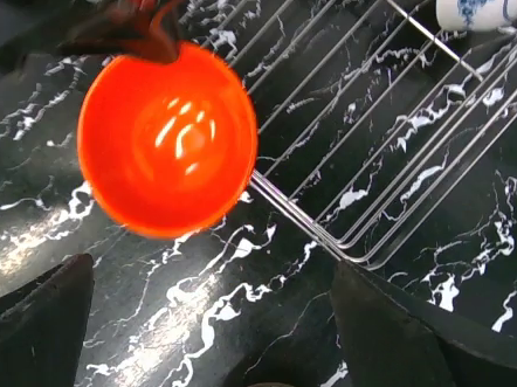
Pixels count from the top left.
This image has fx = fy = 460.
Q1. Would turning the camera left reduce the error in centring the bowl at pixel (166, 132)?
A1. yes

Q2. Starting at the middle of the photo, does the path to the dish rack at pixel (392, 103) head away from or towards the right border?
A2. towards

